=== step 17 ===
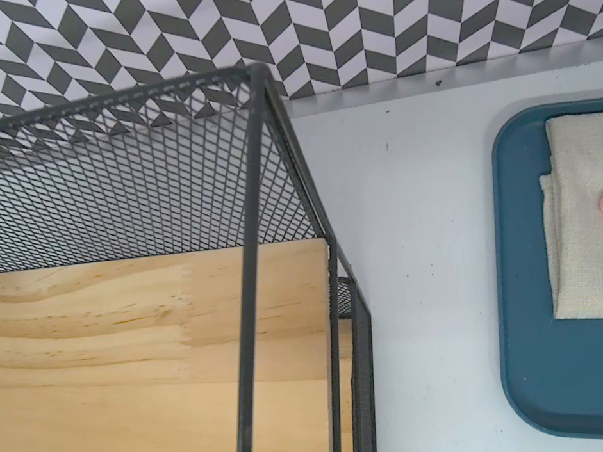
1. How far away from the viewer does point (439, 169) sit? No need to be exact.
38 centimetres
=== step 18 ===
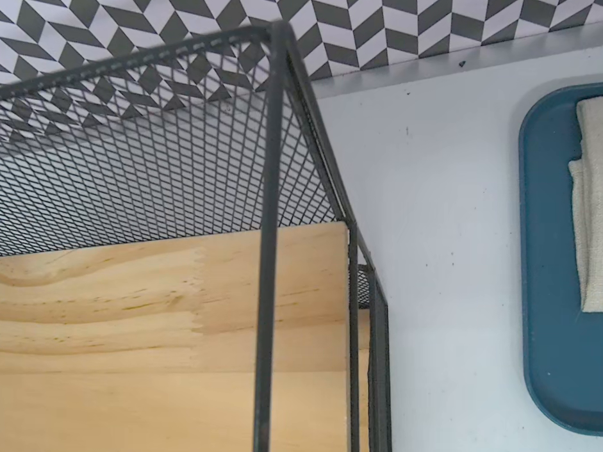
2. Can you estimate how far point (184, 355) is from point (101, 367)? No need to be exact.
4 centimetres
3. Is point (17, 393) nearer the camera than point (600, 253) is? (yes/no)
yes
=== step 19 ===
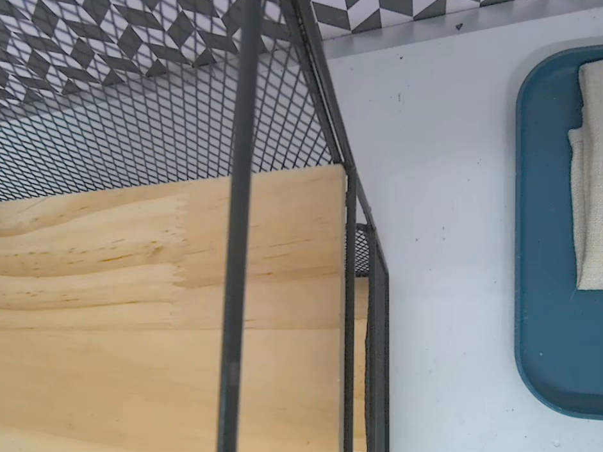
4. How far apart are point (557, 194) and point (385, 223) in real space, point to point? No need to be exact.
11 centimetres
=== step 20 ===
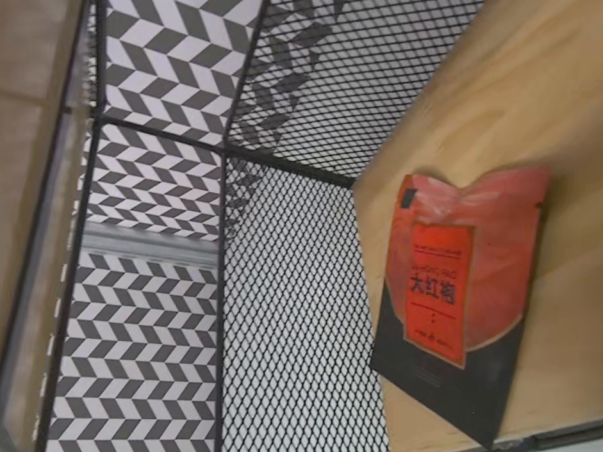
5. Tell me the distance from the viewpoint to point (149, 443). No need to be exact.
55 centimetres
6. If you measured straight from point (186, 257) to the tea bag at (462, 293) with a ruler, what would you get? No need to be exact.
57 centimetres
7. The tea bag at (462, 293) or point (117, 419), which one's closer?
the tea bag at (462, 293)
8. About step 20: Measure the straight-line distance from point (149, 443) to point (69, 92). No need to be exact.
52 centimetres
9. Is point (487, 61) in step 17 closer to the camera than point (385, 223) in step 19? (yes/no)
no
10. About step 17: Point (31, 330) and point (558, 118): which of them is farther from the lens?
point (558, 118)
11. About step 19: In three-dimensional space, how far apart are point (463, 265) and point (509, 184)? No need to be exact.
6 centimetres
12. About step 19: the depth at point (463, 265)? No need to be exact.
32 centimetres
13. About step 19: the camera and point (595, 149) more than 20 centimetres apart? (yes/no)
yes
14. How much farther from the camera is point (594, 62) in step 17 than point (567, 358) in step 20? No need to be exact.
25 centimetres
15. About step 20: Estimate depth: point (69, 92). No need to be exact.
16 centimetres
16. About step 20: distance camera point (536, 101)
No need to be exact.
17 centimetres
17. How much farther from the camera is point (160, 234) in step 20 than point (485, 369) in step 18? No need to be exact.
37 centimetres
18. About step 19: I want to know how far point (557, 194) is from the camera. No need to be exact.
32 centimetres
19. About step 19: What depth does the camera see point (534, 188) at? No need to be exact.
32 centimetres
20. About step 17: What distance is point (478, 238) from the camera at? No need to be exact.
36 centimetres
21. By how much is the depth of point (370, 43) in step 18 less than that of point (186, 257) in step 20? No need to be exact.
31 centimetres
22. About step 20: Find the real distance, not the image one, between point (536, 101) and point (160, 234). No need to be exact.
60 centimetres
